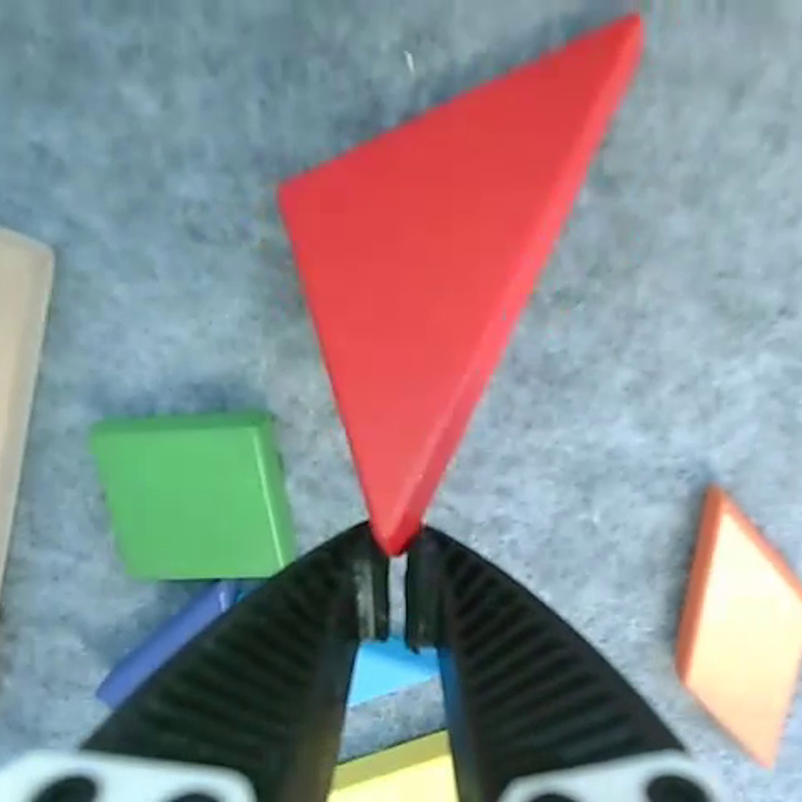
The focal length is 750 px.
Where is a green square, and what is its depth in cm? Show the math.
Location: (197, 505)
Edges: (107, 502), (284, 493)
Apparent span = sqrt((284 - 107)**2 + (502 - 493)**2) = 177 px
Real span ~ 3.6 cm
Depth = focal length * real span / apparent span = 750 * 3.6 / 177 = 15.3 cm
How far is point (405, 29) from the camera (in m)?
0.132
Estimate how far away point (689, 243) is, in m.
0.144
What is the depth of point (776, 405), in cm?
15.6
